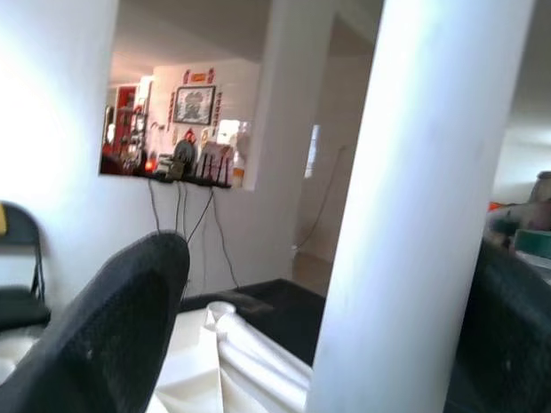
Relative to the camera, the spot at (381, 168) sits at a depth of 7.1 centimeters.
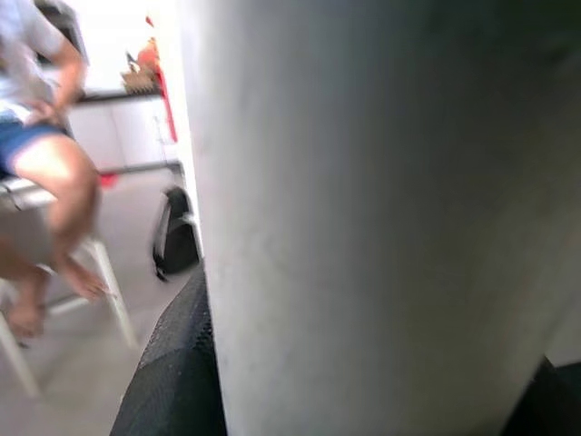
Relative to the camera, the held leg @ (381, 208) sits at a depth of 4.9 centimeters.
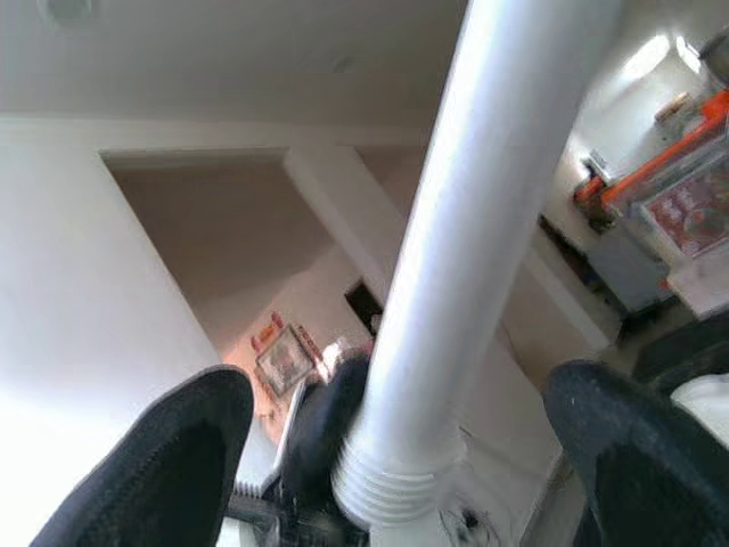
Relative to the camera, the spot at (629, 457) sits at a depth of 7.2 centimeters.
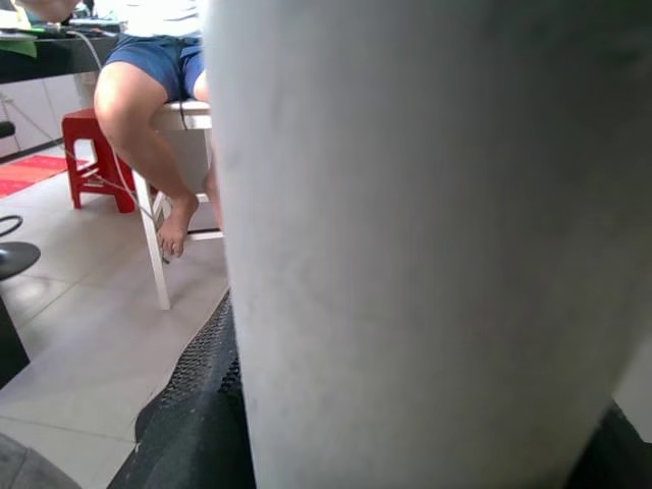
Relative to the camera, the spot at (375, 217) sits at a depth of 4.9 centimeters.
